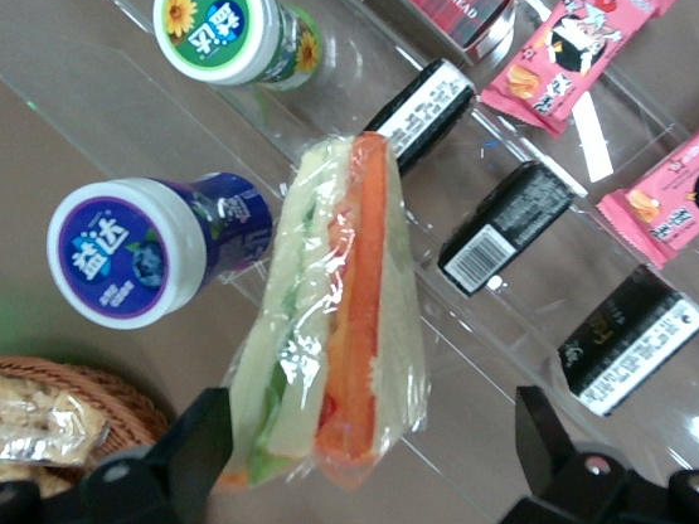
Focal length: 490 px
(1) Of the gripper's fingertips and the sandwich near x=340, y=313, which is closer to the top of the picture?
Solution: The sandwich near x=340, y=313.
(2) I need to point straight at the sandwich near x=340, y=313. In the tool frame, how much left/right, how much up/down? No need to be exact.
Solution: Left by 0.01 m, up by 0.02 m.
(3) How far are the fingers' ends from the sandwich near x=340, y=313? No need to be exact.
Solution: 0.03 m.
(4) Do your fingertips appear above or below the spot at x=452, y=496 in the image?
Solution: Above.
